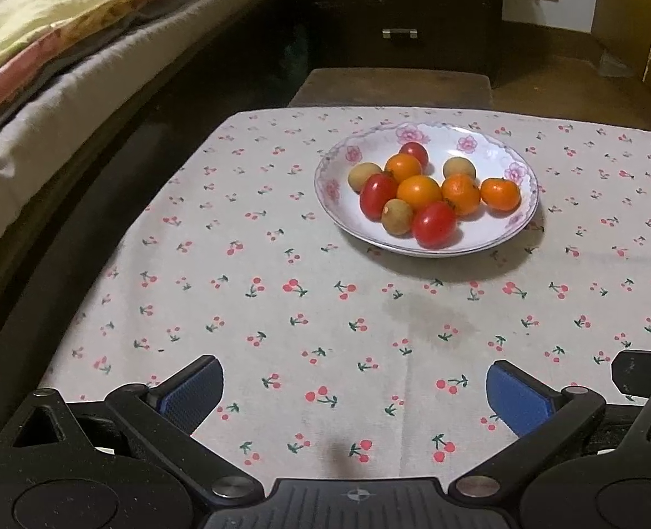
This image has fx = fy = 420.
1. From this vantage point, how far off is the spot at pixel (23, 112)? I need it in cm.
roughly 26.5 cm
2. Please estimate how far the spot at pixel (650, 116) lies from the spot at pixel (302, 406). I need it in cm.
roughly 122.4 cm
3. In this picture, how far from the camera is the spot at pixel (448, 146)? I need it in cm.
roughly 38.0 cm
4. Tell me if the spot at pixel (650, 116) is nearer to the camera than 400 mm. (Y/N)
N
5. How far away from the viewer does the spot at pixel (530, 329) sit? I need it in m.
roughly 0.254 m
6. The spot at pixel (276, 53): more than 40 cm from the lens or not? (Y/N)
Y
